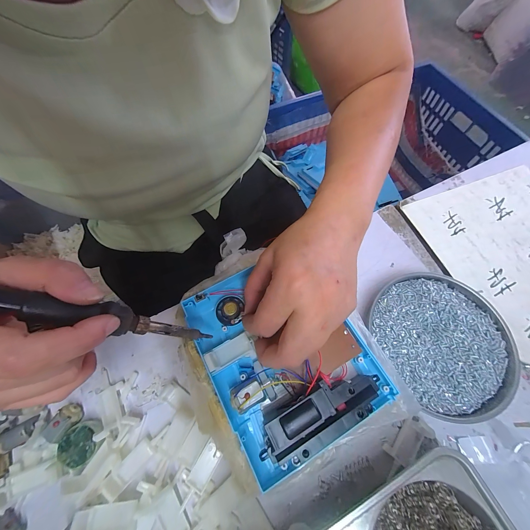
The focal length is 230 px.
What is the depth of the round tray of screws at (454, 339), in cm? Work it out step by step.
Endpoints: (403, 276), (497, 416)
True size ≈ 17.0 cm
Apparent size = √((497 - 403)² + (416 - 276)²) = 169 px
Distance = focal length · true size / apparent size = 230 · 17.0 / 169 = 23.1 cm
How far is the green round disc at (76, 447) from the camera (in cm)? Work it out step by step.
Endpoints: (76, 425), (76, 468)
True size ≈ 3.8 cm
Apparent size = 468 - 425 = 43 px
Distance = focal length · true size / apparent size = 230 · 3.8 / 43 = 20.3 cm
